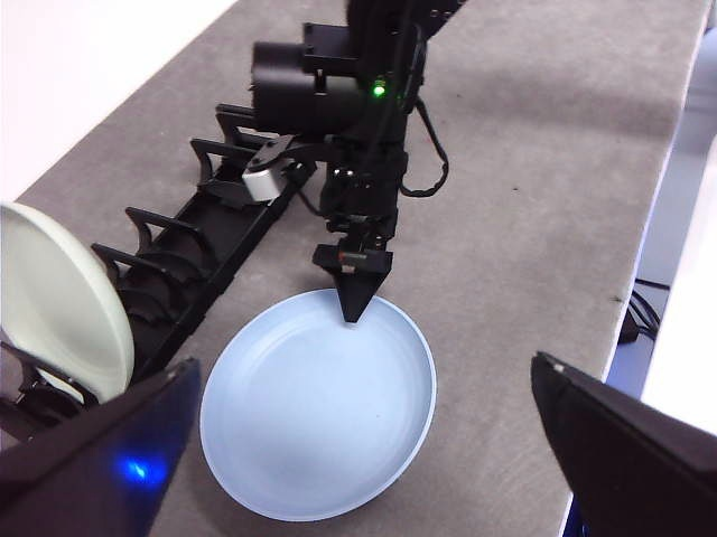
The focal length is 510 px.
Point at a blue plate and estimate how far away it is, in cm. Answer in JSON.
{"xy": [315, 420], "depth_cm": 43.2}
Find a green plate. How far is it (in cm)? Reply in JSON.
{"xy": [56, 295], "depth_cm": 46.3}
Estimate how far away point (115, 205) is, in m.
0.666
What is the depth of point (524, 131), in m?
0.590
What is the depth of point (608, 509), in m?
0.089
